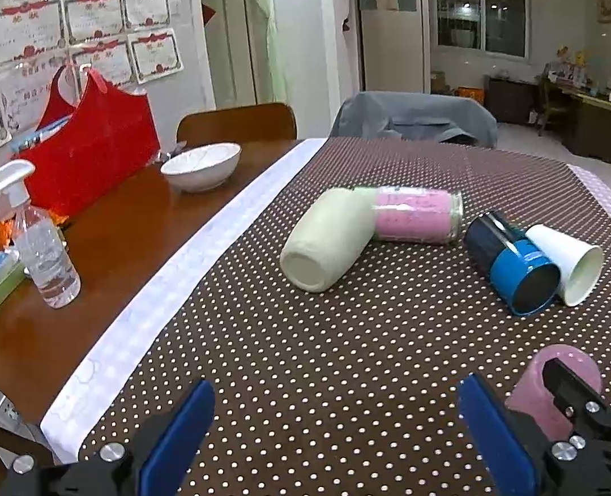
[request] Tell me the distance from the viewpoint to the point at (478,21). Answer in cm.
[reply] ~362.4 centimeters
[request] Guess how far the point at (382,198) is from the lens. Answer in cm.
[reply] ~40.1 centimeters
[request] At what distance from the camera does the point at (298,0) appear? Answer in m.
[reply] ~1.960 meters
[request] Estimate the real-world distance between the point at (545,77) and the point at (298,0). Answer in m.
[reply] ~3.527 meters
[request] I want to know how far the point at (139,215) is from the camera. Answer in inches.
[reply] ~24.3 inches
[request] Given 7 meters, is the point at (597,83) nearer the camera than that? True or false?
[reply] true
